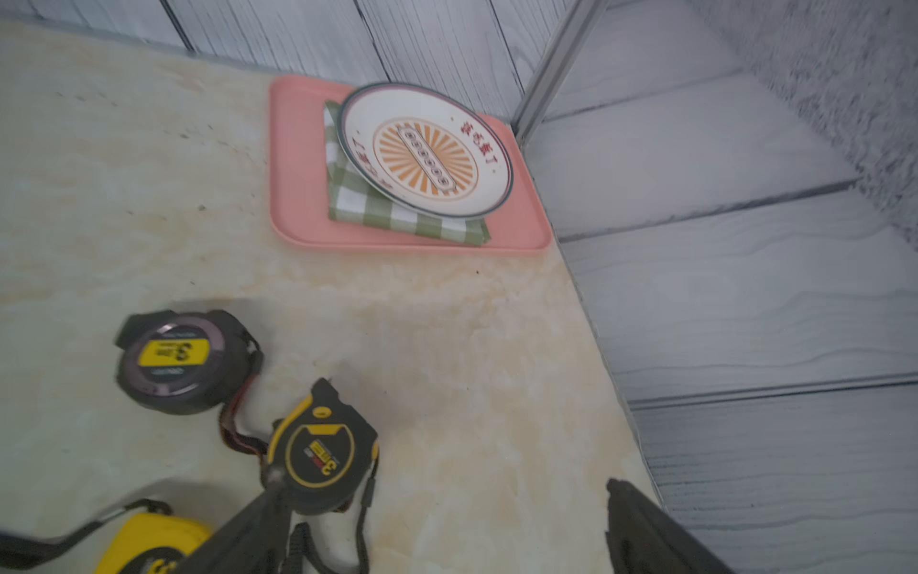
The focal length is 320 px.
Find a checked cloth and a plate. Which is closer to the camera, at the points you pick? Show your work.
Checked cloth: at (397, 218), depth ≈ 30.5 cm
Plate: at (424, 150), depth ≈ 36.2 cm
Depths: 30.5 < 36.2
Closer: checked cloth
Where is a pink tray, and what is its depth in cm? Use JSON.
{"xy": [298, 165], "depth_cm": 32.3}
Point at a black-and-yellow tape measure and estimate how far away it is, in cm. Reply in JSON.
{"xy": [322, 460], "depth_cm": 19.2}
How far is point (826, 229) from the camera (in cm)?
24.5
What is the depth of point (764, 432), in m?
0.271
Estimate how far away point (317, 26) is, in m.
0.370
